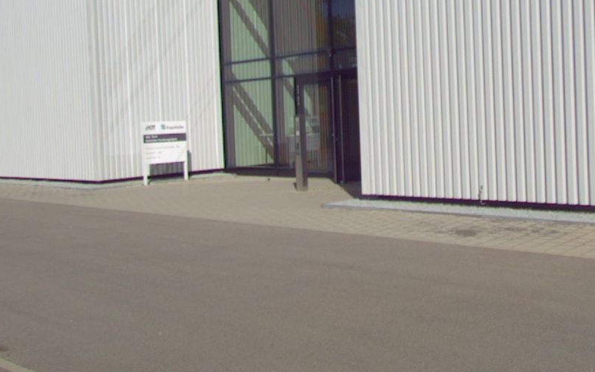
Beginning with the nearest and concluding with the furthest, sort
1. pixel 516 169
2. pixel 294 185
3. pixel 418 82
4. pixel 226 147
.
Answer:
1. pixel 516 169
2. pixel 418 82
3. pixel 294 185
4. pixel 226 147

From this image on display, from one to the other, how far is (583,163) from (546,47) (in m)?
1.55

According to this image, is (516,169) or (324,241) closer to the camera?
(324,241)

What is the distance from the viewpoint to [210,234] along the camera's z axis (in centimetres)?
1026

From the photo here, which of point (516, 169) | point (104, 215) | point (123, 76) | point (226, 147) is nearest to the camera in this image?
point (516, 169)

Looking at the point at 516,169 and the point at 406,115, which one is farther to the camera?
the point at 406,115

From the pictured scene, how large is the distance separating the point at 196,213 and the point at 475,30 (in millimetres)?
5544

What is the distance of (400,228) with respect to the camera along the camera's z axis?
9.64m

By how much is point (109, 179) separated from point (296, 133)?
4702mm

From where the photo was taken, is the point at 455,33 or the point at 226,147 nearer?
the point at 455,33

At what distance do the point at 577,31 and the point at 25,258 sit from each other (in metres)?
7.45

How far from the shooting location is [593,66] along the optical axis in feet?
29.1

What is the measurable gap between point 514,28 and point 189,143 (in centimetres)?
1178

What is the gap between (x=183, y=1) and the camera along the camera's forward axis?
1948 centimetres

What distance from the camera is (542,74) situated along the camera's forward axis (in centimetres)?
938

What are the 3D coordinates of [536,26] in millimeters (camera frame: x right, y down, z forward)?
(3187, -2051, 9400)

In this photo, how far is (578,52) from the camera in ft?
29.6

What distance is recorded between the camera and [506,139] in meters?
9.86

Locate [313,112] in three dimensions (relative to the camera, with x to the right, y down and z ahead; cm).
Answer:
(44, -197, 1992)

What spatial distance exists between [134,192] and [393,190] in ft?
26.8

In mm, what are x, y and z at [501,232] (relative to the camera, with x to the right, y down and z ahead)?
(2495, 553, 8834)

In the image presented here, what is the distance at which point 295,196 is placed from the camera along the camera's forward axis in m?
14.7

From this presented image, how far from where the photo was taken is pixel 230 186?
58.1 ft
